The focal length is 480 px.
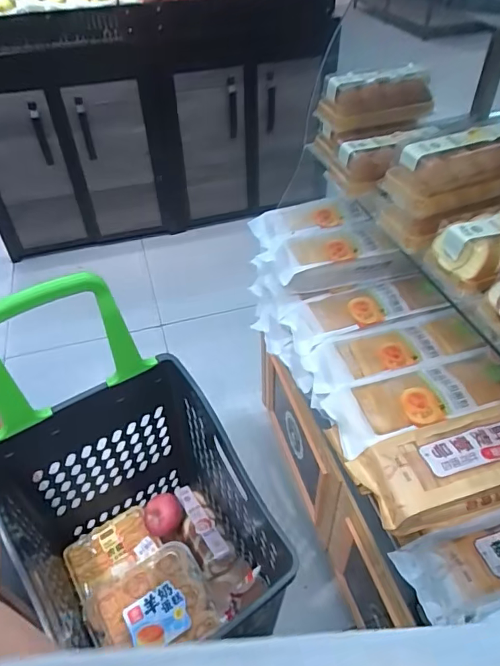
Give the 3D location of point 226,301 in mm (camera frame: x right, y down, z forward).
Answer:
(-112, -147, 2254)

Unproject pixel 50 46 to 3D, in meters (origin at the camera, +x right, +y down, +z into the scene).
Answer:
(-1.009, -1.447, 2.416)

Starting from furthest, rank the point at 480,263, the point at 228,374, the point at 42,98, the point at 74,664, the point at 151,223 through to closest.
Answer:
the point at 151,223 > the point at 42,98 > the point at 228,374 > the point at 480,263 > the point at 74,664

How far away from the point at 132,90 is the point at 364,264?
2.059 m

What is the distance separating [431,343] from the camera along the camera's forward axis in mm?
912

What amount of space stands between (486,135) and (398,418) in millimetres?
460

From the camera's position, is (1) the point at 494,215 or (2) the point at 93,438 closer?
(1) the point at 494,215

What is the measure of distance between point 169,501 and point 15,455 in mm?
351

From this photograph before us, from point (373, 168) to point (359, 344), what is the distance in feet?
1.089

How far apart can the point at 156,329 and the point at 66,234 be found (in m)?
1.004

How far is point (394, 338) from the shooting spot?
2.971 ft

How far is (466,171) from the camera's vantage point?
707mm

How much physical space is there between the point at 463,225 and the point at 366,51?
89.5cm

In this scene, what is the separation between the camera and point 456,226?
26.86 inches

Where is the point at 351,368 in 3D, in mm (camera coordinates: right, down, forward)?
(179, 63, 840)

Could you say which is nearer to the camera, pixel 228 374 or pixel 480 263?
pixel 480 263

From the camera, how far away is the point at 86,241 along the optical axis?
2739 mm

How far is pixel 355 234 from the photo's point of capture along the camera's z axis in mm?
1074

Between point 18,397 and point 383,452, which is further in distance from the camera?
point 18,397

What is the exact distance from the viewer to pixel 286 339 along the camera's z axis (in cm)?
102.8

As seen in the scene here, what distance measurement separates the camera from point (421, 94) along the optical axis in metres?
1.021

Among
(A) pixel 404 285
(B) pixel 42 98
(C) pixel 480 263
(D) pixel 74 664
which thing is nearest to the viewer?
(D) pixel 74 664

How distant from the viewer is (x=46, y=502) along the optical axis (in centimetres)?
94.9
